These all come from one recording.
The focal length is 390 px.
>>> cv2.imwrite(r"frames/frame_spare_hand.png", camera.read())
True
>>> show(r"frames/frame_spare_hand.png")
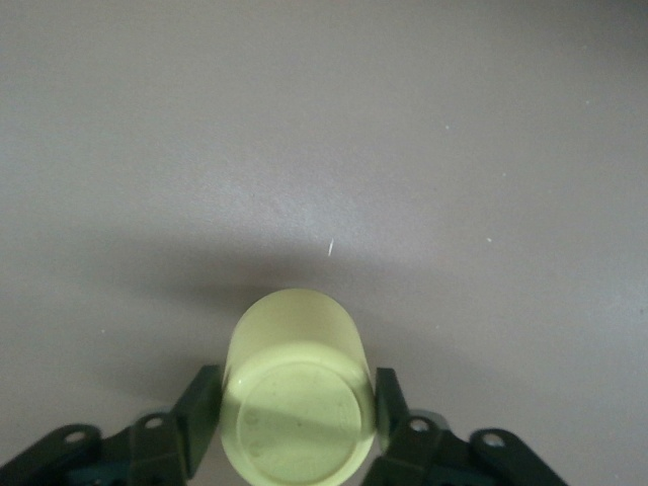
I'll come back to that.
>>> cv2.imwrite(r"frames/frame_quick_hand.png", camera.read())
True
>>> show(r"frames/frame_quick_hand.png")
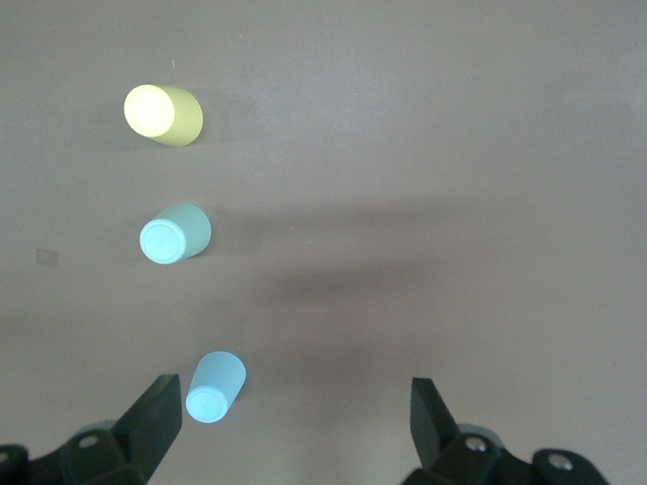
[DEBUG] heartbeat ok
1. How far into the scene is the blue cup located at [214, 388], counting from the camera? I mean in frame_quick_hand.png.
Approximately 524 mm.
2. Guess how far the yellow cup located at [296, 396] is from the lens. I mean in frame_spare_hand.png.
Approximately 134 mm.
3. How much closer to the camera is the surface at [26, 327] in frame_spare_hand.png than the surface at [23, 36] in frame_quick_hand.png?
286 mm.
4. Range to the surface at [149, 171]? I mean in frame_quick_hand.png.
Approximately 532 mm.
